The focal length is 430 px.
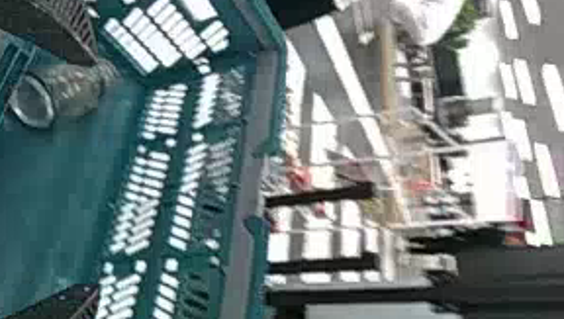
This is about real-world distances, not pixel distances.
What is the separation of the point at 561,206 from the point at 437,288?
5783mm

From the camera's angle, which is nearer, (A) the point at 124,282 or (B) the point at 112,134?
(A) the point at 124,282

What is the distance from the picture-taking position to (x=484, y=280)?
1190mm

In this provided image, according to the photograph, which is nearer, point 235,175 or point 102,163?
point 235,175

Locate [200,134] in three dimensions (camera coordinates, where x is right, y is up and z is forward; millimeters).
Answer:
(-108, 33, 562)

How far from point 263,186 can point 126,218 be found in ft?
0.643

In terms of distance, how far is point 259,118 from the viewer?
52.6cm

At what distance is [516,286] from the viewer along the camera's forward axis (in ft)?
3.737

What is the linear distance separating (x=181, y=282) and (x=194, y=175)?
136mm

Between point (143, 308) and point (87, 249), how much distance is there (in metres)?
0.128

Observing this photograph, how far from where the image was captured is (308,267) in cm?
174.7

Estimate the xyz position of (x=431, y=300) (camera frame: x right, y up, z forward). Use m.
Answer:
(0.428, -0.405, 1.218)

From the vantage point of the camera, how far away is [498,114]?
25.859ft

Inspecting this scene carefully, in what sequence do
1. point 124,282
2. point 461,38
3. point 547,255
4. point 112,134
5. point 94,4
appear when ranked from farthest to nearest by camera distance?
point 461,38 → point 547,255 → point 112,134 → point 94,4 → point 124,282

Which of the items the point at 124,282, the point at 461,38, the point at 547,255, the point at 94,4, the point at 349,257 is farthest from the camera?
the point at 461,38

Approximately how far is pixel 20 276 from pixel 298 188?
5.865 feet

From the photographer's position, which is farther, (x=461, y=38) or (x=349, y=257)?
(x=461, y=38)

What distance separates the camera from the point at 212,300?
0.426m

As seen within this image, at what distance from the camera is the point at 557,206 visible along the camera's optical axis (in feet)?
19.560

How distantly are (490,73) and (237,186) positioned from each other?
8.387m

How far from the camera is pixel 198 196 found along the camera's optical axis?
505mm

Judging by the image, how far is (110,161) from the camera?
22.93 inches

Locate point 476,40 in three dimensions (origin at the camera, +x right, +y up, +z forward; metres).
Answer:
(3.431, 2.108, 7.655)
